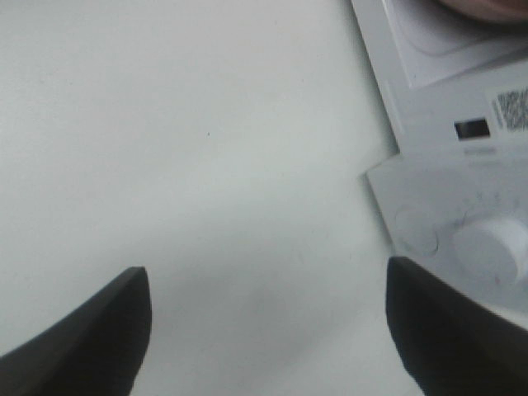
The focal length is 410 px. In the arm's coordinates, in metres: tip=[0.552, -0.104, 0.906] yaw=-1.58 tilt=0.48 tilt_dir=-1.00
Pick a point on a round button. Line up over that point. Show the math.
Round button: pixel (490, 243)
Spot straight below the gripper: (166, 218)
Error right in the image ≈ 0.131 m
Error up in the image ≈ 0.001 m
Image right, in the arm's axes = (cos(yaw), sin(yaw)) = (cos(-1.58), sin(-1.58)) = (-0.009, -1.000)
Image up, in the arm's axes = (-sin(yaw), cos(yaw)) = (1.000, -0.009)
Move = error right · image right + error up · image up = 0.131 · (-0.009, -1.000) + 0.001 · (1.000, -0.009) = (0.000, -0.131) m
New position = tip + move = (0.552, -0.104) + (0.000, -0.131) = (0.552, -0.235) m
Distance to move = √(0.000² + (-0.131)²) = 0.131 m
Lined up before the move (within 0.02 m)? 0.131 ≥ 0.02, so no
